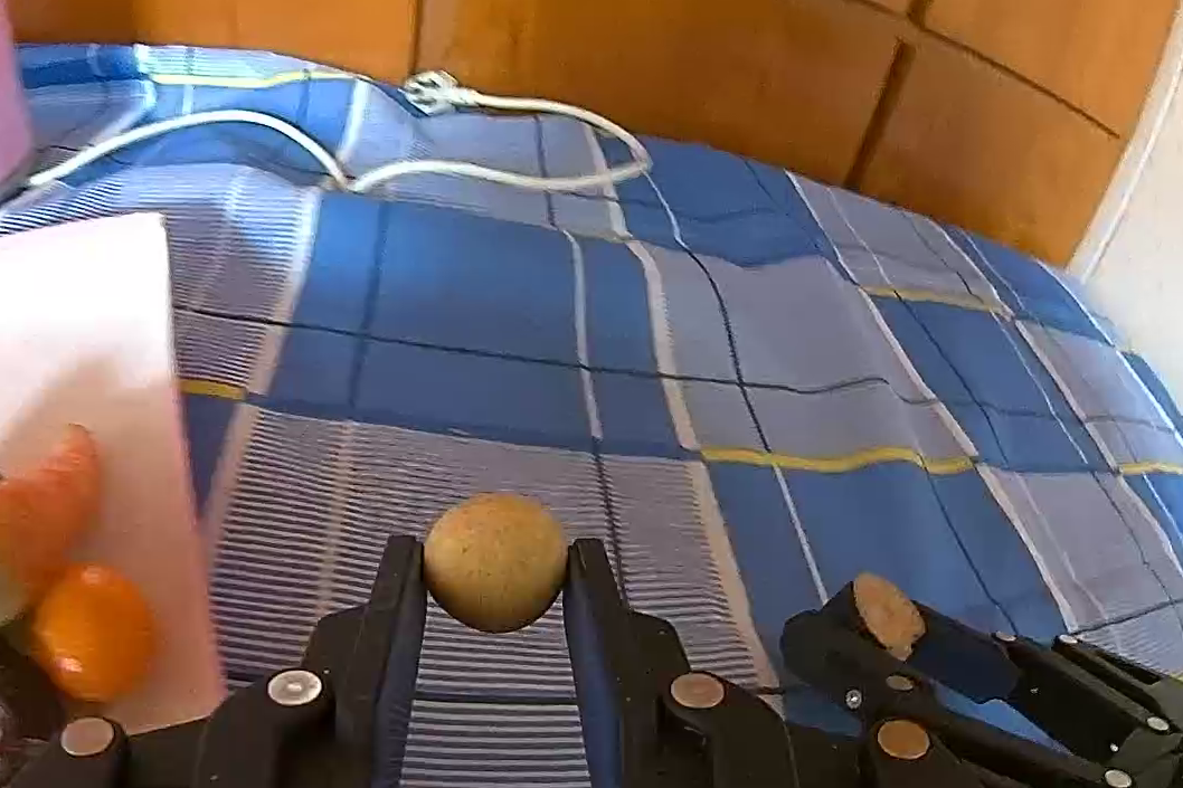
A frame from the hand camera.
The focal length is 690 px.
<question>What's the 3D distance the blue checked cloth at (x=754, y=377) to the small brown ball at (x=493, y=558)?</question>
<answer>0.246 m</answer>
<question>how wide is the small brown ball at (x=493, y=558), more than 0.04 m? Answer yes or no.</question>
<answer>no</answer>
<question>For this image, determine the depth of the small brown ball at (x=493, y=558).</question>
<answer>0.108 m</answer>
